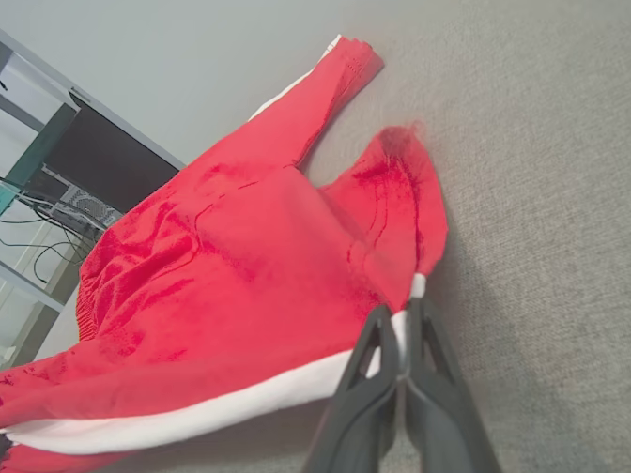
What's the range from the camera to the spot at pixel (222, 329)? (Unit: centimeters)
24.5 cm.

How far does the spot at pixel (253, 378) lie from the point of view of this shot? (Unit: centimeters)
19.5 cm.

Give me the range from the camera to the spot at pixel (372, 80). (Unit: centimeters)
30.8 cm.

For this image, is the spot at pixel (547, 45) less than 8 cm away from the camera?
No.

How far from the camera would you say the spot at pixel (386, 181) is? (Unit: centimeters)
20.8 cm.

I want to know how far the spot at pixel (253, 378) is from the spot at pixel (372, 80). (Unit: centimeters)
20.6 cm.

